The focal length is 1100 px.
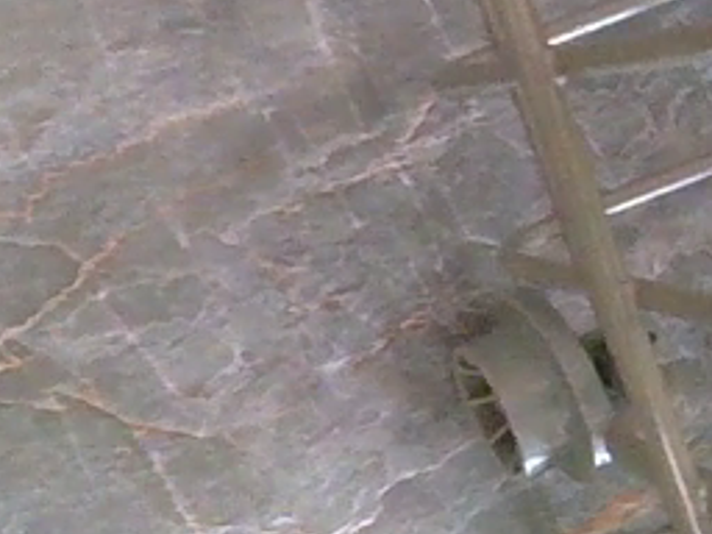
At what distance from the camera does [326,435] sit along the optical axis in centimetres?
20.4

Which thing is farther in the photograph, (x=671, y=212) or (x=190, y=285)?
(x=671, y=212)

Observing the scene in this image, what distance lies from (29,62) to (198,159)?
33 millimetres

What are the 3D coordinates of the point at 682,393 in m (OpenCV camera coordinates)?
(0.068, 0.026, 0.225)

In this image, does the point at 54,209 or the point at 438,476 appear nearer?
the point at 54,209

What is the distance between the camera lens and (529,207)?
0.212m

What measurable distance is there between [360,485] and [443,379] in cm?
2.5

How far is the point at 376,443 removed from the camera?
207 mm

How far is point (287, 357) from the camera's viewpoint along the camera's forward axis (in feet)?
0.659

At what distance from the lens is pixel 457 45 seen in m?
0.205

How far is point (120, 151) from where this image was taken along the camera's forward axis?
0.189 meters

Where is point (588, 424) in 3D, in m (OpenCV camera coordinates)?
(0.038, 0.026, 0.180)

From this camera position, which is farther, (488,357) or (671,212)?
(671,212)

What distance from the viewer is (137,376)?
0.194m

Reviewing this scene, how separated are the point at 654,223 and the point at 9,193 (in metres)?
0.124

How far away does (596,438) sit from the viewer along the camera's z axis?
0.181 meters

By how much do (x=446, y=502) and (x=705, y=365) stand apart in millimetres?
62

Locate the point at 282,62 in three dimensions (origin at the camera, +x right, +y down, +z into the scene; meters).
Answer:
(-0.013, -0.037, 0.196)

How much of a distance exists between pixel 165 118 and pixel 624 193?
9.2 cm

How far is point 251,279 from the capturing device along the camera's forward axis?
0.198m

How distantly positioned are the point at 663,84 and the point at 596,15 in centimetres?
2.0
